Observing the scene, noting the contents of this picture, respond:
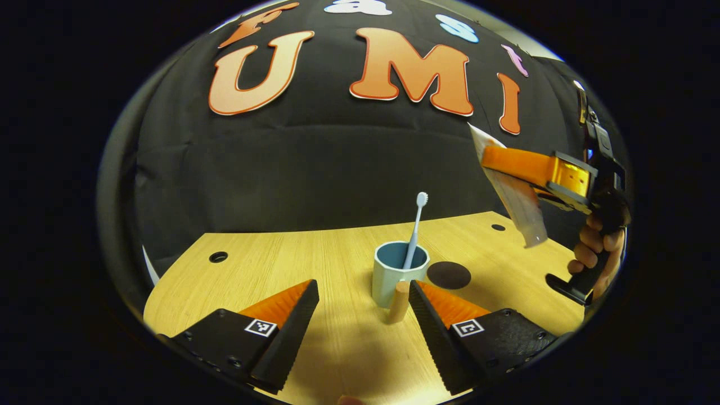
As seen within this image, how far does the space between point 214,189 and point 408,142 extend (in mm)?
587

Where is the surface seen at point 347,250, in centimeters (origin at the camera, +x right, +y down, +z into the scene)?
(-3.1, 12.5, 43.9)

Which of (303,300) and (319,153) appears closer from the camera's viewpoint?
(303,300)

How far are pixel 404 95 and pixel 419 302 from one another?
501 mm

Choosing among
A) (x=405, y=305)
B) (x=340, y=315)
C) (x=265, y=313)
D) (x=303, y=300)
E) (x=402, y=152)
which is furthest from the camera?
(x=402, y=152)

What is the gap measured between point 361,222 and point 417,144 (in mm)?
305

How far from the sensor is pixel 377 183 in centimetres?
48.8

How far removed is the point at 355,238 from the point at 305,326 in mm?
394

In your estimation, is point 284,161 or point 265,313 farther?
point 284,161

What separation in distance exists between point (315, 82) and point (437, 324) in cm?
52.4

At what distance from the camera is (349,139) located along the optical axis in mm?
420

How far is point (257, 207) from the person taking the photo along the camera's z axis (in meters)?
0.462

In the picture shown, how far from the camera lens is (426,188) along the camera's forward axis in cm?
51.9

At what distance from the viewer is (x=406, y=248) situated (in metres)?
0.283

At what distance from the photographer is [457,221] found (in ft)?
1.895

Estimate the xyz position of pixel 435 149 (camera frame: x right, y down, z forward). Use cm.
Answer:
(21.7, -18.5, 46.5)

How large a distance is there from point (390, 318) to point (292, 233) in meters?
0.397

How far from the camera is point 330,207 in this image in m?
0.500

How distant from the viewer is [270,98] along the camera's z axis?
334mm

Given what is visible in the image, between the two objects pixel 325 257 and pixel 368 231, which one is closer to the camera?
pixel 325 257

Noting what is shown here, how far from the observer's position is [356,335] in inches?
7.90

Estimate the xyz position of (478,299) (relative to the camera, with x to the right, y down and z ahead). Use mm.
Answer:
(226, 201, 241)

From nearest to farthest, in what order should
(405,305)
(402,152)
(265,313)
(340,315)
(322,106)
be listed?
(265,313) < (405,305) < (340,315) < (322,106) < (402,152)
